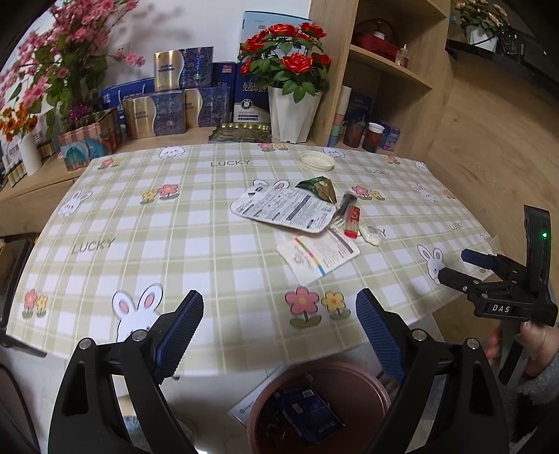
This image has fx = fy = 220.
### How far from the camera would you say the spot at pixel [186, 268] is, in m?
0.260 m.

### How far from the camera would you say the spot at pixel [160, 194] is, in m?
0.361 m.

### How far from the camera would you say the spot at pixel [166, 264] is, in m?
0.259 m.

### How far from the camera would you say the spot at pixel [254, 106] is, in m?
0.765 m.

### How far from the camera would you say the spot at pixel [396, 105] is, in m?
0.750 m.

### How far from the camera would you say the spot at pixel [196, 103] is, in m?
0.651 m.

